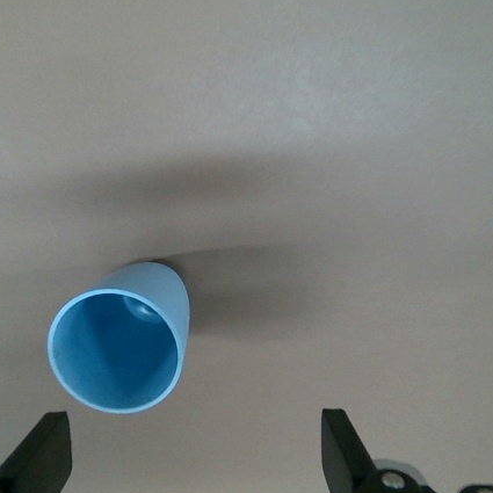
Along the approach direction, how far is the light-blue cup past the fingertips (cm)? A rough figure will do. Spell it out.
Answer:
seventeen centimetres
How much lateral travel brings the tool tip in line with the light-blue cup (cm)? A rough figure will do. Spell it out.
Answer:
seven centimetres left
